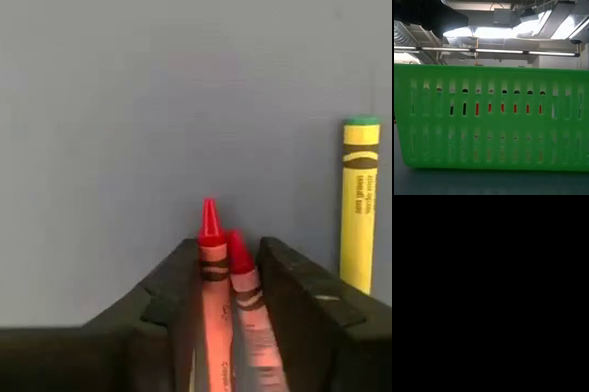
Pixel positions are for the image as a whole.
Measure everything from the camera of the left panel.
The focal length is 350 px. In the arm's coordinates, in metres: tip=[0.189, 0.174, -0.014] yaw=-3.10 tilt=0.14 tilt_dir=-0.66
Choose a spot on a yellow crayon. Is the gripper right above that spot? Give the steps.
Yellow crayon: pixel (361, 201)
Spot straight below the gripper: (236, 255)
Gap right in the picture ≈ 0.032 m
Gap up in the picture ≈ 0.021 m
Picture right, in the arm's axes = (cos(yaw), sin(yaw)) = (cos(-3.10), sin(-3.10)) = (-0.999, -0.042)
Picture up, in the arm's axes = (-sin(yaw), cos(yaw)) = (0.042, -0.999)
Move = gap right × picture right + gap up × picture up = 0.032 × (-0.999, -0.042) + 0.021 × (0.042, -0.999) = (-0.031, -0.022) m
Target = tip + move = (0.189, 0.174) + (-0.031, -0.022) = (0.158, 0.152) m
Length of the move = √((-0.031)² + (-0.022)²) = 0.038 m
Lined up (within 0.02 m)? 0.038 ≥ 0.02, so no
